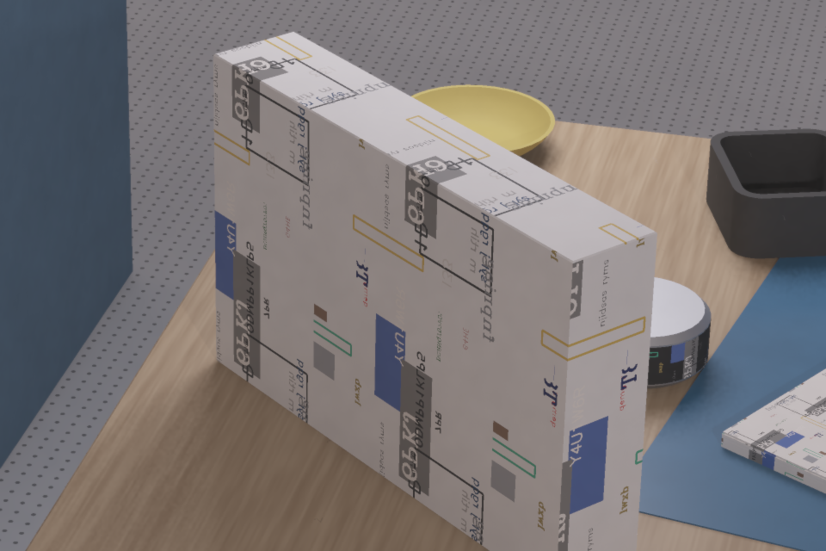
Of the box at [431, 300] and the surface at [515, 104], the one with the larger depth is the surface at [515, 104].
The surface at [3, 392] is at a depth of three hundred forty-four centimetres.
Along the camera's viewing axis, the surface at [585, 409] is one hundred fifty-seven centimetres out.
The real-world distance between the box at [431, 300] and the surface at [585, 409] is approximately eleven centimetres.
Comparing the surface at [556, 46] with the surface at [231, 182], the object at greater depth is the surface at [556, 46].
